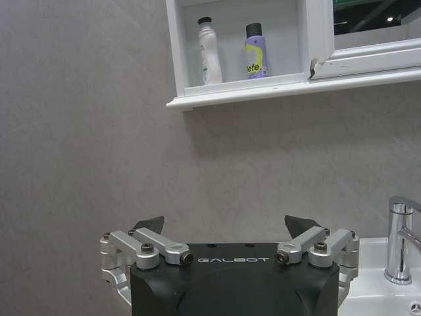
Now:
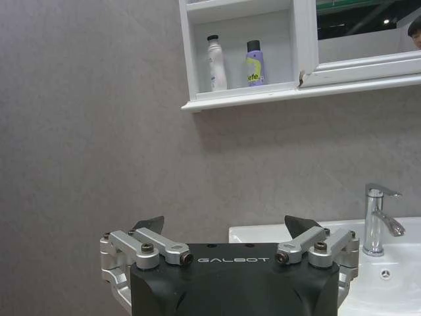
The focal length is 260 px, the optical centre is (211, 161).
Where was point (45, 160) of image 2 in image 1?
[15, 166]
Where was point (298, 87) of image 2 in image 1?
[309, 79]
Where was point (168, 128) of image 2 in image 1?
[154, 128]
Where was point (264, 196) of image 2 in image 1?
[266, 209]
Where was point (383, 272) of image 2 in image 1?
[412, 306]
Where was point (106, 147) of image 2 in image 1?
[83, 150]
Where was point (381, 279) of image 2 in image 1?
[411, 315]
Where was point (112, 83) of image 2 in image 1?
[90, 76]
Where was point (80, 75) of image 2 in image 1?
[53, 67]
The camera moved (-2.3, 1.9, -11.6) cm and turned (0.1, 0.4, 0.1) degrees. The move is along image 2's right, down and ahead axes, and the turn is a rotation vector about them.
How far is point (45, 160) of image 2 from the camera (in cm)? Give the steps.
Same point in image 1: (15, 166)
Lens distortion: small
Corrected for the turn = (15, 166) rotated by (-0.1, -0.4, -0.1) degrees = (12, 167)
Parallax in x = 12 − 45 = -33 px
Pixels from centre = 12 − 211 = -199 px
Depth = (focal length × move right − pixels from centre × move ahead) ÷ parallax = (260 × (-2.3) − (-199) × (-11.6)) ÷ (-33) = (-598 − 2308.4) ÷ (-33) = -2906.4 ÷ (-33) = 88.1 cm
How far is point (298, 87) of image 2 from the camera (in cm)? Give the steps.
Same point in image 1: (309, 79)
Lens distortion: small
Corrected for the turn = (309, 79) rotated by (-0.1, -0.4, -0.1) degrees = (307, 80)
Parallax in x = 307 − 298 = 9 px, too small to triangulate
Estimated depth ≈ 62.5 cm
